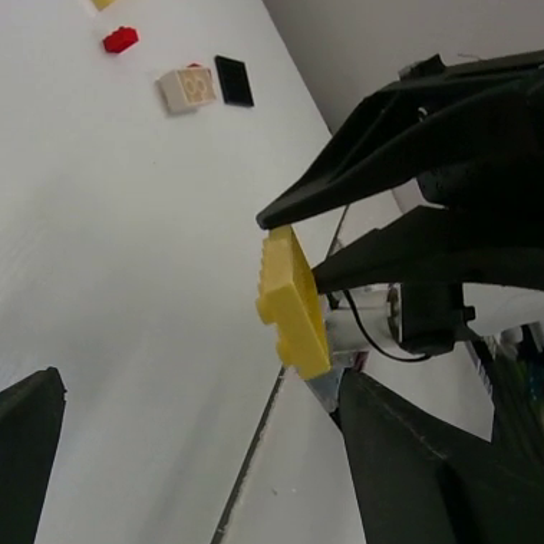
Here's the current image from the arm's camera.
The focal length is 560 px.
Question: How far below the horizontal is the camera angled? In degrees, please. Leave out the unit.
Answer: 33

